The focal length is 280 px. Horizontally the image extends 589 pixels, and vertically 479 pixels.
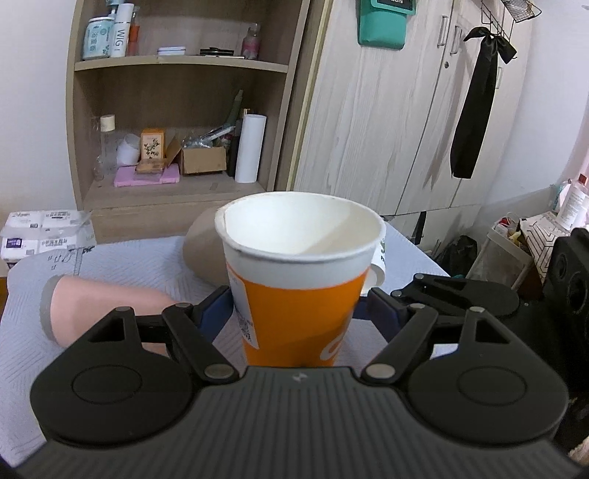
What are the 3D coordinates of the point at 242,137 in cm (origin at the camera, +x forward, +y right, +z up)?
(63.6, -13.3, 21.9)

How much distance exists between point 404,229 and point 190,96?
820mm

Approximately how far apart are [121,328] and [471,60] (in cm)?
98.1

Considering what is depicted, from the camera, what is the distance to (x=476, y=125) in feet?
2.005

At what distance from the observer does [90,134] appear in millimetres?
490

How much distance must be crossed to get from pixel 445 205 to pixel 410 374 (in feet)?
3.579

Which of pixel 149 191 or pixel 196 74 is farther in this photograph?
pixel 196 74

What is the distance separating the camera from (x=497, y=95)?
779mm

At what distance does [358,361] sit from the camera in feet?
0.745

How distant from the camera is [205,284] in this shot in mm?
270

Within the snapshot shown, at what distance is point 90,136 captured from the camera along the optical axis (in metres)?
0.486

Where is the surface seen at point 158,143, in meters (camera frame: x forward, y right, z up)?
(0.646, -0.375, 0.226)

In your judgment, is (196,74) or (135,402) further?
(196,74)

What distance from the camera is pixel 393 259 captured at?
0.386m

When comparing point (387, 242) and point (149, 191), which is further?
point (149, 191)

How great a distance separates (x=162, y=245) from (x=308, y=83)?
1.386 feet

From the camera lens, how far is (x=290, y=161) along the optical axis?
60.5 cm

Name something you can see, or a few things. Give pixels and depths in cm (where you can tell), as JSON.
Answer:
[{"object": "orange cup", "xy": [298, 280]}, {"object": "pink cup", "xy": [107, 306]}, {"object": "table", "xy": [122, 254], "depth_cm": 27.0}]
